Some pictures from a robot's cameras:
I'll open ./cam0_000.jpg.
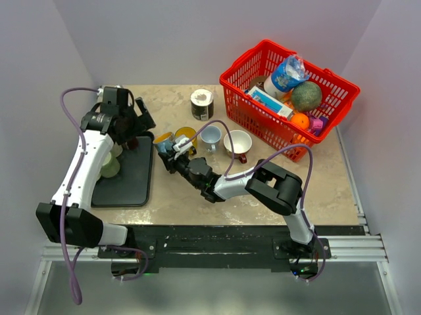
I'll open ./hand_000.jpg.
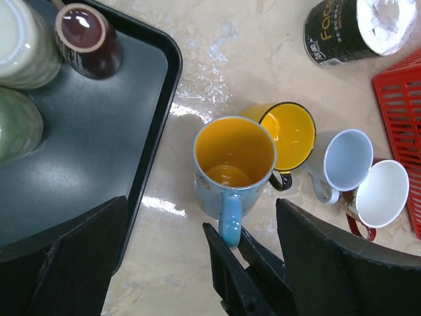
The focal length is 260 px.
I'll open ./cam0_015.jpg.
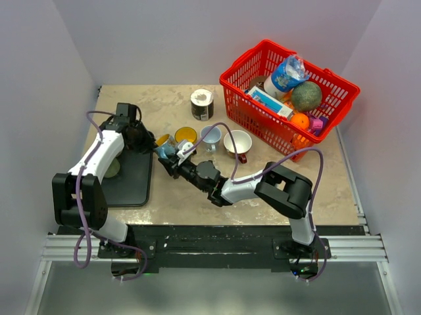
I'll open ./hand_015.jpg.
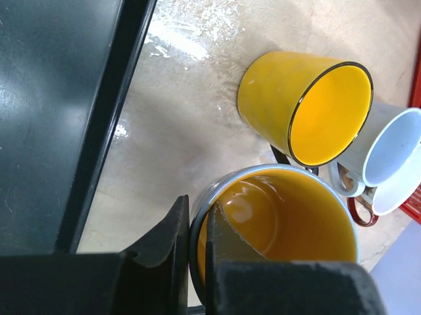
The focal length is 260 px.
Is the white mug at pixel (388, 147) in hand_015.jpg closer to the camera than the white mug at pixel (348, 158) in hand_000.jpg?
yes
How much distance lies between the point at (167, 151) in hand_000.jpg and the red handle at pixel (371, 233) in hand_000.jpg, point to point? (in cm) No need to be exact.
35 centimetres
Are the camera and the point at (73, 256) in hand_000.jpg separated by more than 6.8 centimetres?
yes
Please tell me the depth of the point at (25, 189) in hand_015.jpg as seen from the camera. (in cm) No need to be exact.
20 centimetres
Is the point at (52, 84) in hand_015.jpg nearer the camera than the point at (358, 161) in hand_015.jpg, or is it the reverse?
the point at (52, 84) in hand_015.jpg
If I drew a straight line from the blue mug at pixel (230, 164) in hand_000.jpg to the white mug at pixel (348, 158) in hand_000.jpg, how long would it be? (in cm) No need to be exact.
19 centimetres
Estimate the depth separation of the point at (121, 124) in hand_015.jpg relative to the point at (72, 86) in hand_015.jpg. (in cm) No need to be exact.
3 centimetres
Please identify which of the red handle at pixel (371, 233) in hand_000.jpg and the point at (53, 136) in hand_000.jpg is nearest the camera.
the point at (53, 136) in hand_000.jpg
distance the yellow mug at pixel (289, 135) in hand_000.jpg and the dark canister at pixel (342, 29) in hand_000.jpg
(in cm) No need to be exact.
15 centimetres
